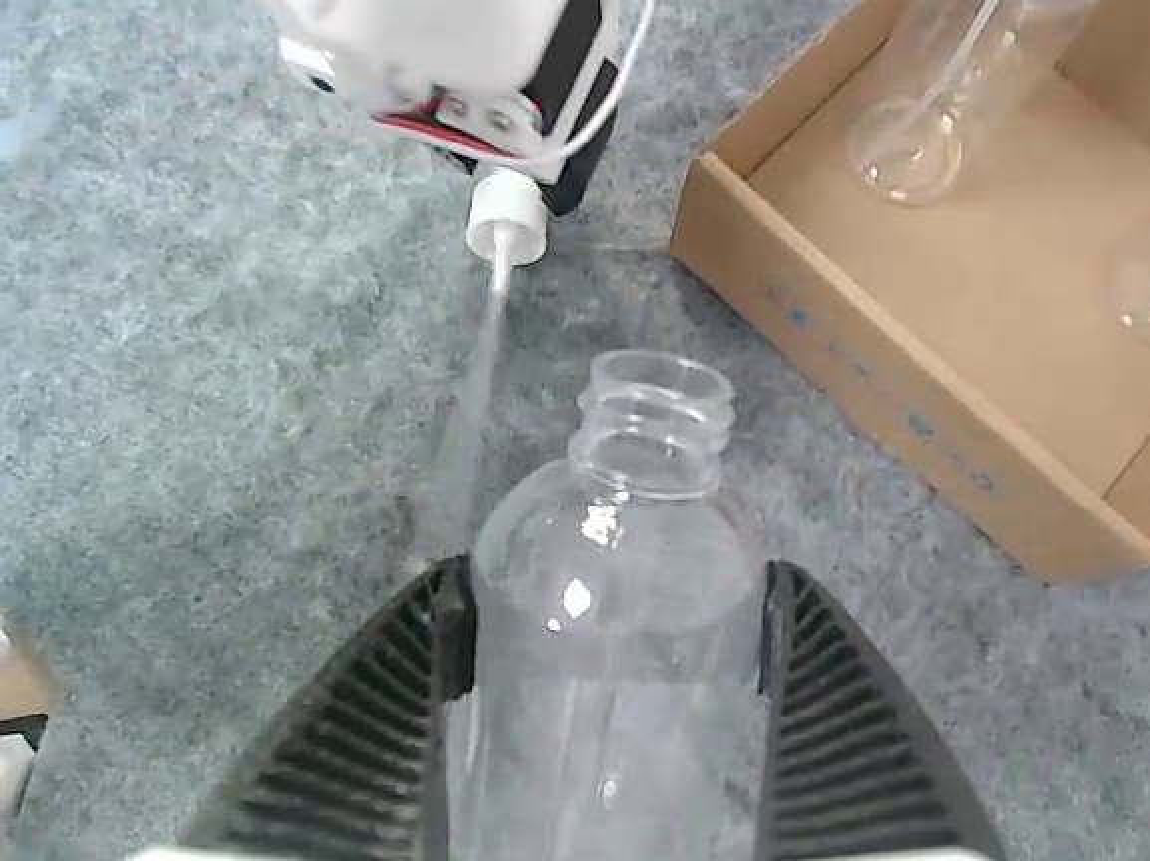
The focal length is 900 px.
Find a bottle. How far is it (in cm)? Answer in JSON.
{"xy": [941, 52], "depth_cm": 26.8}
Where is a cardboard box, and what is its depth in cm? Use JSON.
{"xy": [953, 325], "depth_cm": 28.5}
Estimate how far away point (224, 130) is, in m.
0.287
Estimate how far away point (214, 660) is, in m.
0.245
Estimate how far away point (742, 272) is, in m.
0.258
